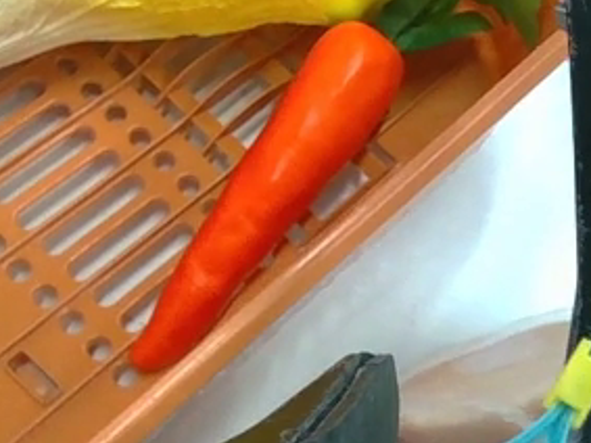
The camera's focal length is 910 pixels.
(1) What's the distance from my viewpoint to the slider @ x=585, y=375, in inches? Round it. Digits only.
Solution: 6
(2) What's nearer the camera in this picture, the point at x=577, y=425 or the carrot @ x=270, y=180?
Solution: point at x=577, y=425
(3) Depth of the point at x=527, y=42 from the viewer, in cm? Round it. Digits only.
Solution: 43
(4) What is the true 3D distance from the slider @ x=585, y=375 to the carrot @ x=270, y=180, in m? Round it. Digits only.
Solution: 0.26
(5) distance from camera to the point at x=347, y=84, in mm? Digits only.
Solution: 403
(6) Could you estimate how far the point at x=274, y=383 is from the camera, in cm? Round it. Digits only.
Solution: 43
